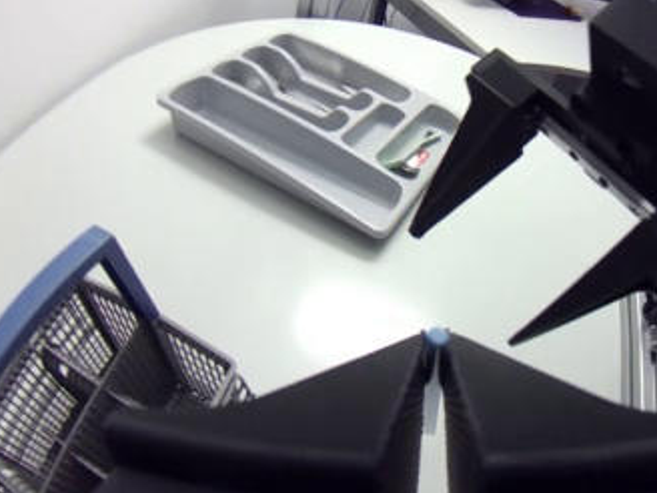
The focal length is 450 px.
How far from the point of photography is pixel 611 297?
0.507 ft

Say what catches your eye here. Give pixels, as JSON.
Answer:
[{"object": "organizer", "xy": [263, 93]}]

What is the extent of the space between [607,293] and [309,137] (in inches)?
17.88

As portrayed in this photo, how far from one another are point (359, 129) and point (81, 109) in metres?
0.446

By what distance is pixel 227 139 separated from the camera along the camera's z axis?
1.704 ft

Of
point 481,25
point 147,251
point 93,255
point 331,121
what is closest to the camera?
point 93,255

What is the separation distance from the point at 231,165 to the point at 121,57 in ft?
1.350

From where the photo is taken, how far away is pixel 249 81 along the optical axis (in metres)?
0.647

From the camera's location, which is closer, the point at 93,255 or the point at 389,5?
the point at 93,255

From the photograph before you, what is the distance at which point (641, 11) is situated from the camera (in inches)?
4.69

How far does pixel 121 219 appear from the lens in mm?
495

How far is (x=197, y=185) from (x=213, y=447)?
20.81 inches

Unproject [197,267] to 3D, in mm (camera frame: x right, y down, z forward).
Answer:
(-139, 22, 464)

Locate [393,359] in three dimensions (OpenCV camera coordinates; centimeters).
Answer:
(1.1, 2.1, 8.1)

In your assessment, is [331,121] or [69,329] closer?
[69,329]

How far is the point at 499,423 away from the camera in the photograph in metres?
0.047

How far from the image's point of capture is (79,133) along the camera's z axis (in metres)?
0.586

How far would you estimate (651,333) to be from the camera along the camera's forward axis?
1.294ft
